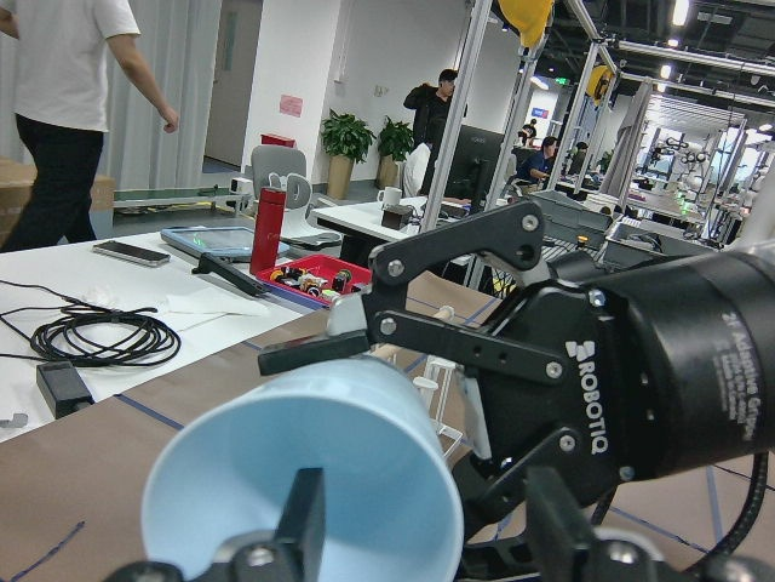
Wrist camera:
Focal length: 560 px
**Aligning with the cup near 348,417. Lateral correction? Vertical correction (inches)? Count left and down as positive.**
(+1.1, -0.5)

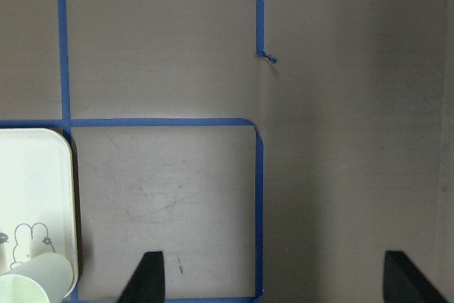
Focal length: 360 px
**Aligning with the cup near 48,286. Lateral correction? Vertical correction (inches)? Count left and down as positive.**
(+9.0, +5.3)

